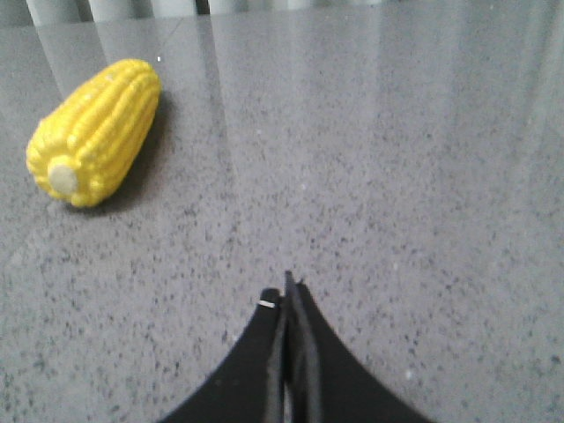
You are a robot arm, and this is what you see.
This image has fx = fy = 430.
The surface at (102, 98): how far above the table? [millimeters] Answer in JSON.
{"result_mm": 49}
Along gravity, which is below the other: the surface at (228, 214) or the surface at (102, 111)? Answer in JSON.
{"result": "surface at (228, 214)"}
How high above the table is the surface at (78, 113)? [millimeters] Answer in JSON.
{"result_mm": 50}
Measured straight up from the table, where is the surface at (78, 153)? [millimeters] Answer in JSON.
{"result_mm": 39}
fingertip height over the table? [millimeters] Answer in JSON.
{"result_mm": 47}
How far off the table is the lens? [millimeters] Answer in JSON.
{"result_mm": 140}
